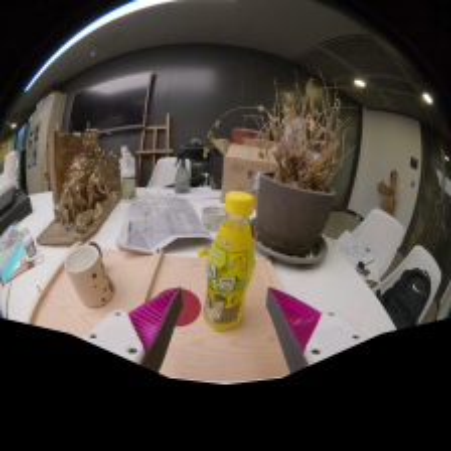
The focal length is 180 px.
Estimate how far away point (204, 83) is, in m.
1.83
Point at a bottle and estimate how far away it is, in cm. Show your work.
Pixel: (230, 256)
Endpoints: (207, 259), (252, 262)
Size in the image = √((252 − 207)² + (262 − 259)²) = 45 px
Actual size ≈ 5.3 cm
Distance = focal length × actual size ÷ size in the image = 180 × 5.3 ÷ 45 = 21.2 cm
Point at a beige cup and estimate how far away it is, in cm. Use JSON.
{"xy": [91, 274], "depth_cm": 22.8}
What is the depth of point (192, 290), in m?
0.34
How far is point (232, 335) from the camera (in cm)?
25.4
